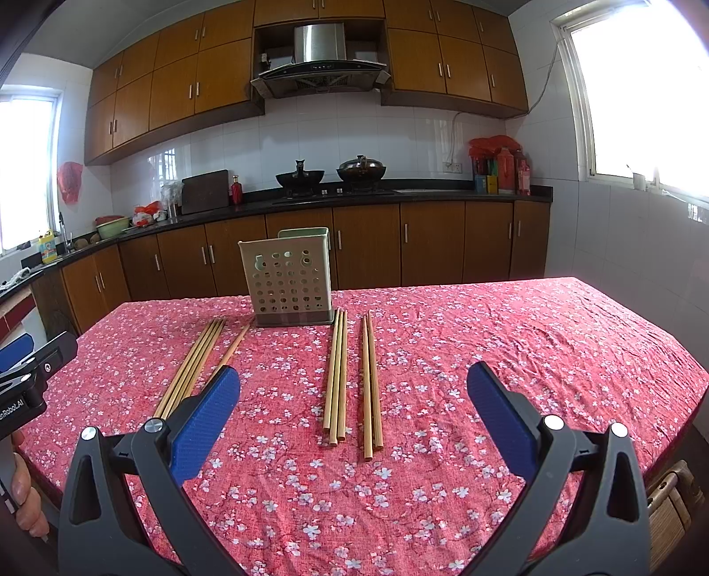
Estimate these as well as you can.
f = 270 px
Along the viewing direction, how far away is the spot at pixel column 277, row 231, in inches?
57.9in
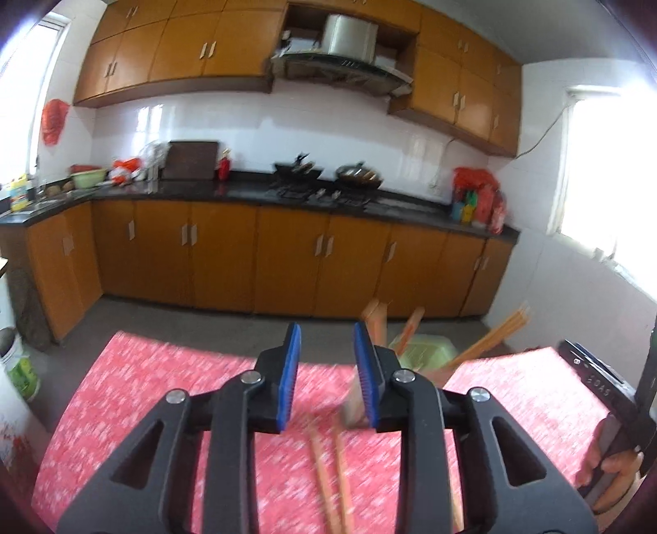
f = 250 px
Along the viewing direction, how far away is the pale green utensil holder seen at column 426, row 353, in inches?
13.2in
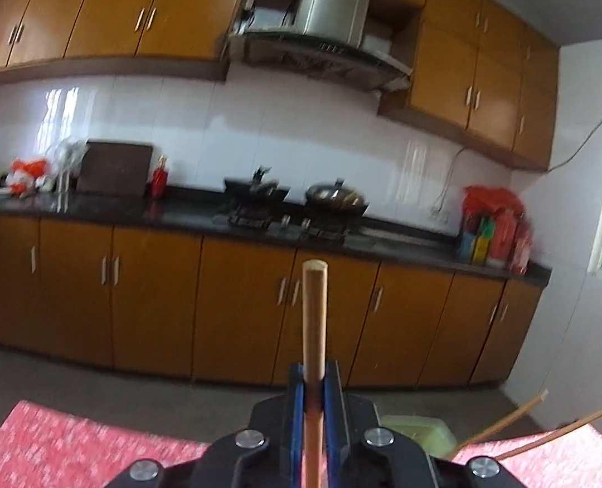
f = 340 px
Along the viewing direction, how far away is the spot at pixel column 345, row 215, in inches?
64.4in
